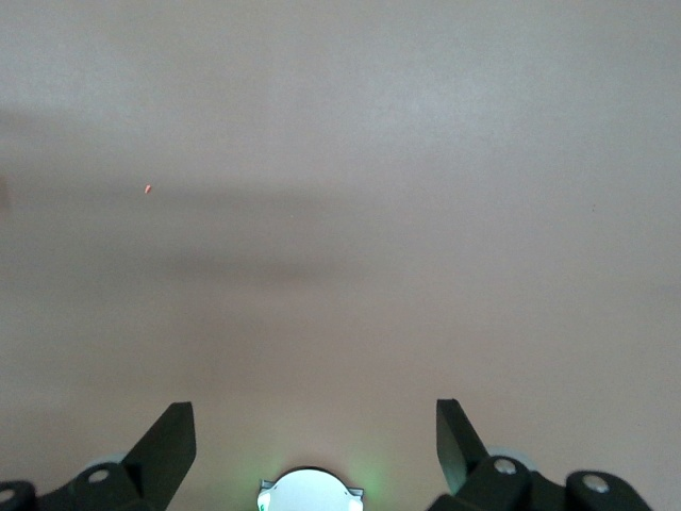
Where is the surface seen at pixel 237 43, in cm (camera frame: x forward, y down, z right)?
(54.2, -28.3, -14.0)

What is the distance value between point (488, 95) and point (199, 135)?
1.315ft

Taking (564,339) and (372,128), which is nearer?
(372,128)

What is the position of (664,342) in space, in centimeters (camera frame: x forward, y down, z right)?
(63.6, 13.3, 50.1)

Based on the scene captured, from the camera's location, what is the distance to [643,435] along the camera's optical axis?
0.686m

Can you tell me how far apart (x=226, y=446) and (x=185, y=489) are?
5.19 inches

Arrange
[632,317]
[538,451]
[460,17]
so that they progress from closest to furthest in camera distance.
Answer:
[460,17], [632,317], [538,451]

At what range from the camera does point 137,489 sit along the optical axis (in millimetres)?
113

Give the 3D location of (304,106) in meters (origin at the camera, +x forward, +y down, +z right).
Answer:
(0.561, -0.205, -0.052)

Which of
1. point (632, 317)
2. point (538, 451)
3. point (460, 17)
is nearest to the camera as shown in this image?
point (460, 17)

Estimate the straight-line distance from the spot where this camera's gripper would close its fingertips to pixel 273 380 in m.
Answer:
0.552

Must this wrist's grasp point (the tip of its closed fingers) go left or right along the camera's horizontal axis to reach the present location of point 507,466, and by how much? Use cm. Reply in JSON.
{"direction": "right", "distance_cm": 5.2}

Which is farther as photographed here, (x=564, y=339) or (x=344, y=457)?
(x=344, y=457)

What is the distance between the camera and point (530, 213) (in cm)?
58.9

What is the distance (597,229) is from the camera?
59.1 centimetres

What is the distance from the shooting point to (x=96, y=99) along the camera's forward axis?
1.868 ft

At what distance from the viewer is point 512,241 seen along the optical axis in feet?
1.974

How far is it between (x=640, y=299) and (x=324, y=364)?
497mm

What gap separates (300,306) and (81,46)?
0.471m

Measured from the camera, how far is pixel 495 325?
641mm

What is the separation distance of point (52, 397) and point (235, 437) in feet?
1.074

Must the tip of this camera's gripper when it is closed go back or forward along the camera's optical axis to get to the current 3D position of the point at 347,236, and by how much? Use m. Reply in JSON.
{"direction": "forward", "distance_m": 0.447}

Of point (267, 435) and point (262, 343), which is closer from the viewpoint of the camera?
point (262, 343)

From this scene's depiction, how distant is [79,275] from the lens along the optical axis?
64.6 centimetres

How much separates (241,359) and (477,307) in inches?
15.28

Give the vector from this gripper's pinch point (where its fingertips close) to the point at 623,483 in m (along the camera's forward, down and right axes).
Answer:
(-0.067, -0.006, 0.077)

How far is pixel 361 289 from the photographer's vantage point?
0.633m
